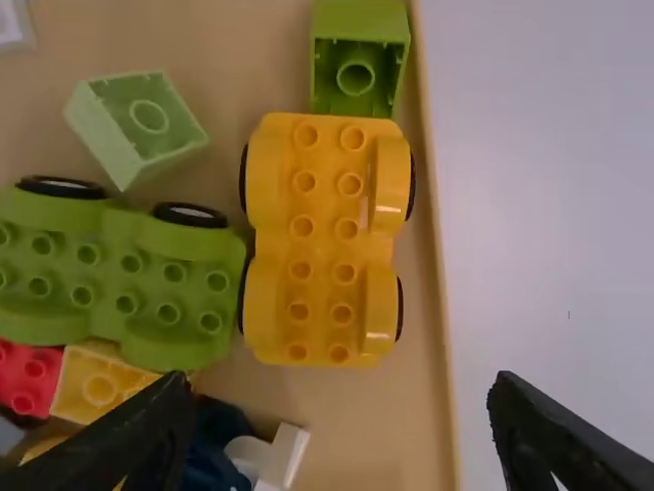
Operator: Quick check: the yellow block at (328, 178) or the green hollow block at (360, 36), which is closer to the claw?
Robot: yellow block
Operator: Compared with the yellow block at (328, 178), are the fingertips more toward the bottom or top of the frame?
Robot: bottom
